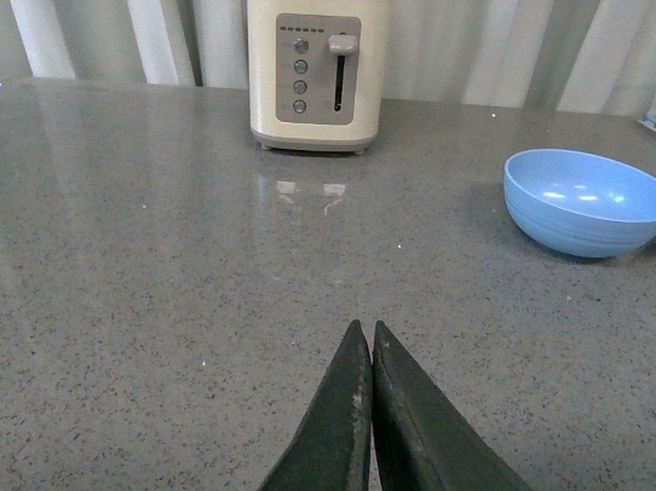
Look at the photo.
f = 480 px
Input: So how far away from us is point (389, 278) in this picture? Answer in millimetres. Digits only.
Output: 379
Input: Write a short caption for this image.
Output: Toaster and blue bowl on countertop
Input: Find the depth of the blue bowl near (588, 198). Answer in millimetres. Digits only.
Output: 465
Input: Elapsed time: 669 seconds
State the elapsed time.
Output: 669 seconds
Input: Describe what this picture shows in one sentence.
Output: A cream toaster and a light blue bowl sit on a speckled gray countertop in front of a white curtain, with a dark gripper at the bottom of the view.
